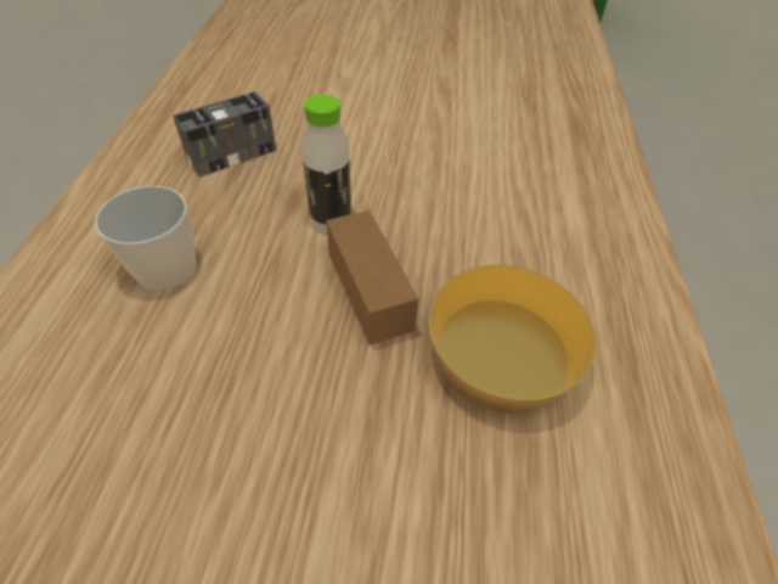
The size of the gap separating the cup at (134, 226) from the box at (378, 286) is 11.8 centimeters.
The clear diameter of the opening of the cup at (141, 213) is 7.0 centimeters.
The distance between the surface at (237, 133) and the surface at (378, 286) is 27.4 centimeters.
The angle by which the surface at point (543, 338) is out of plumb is 90°.
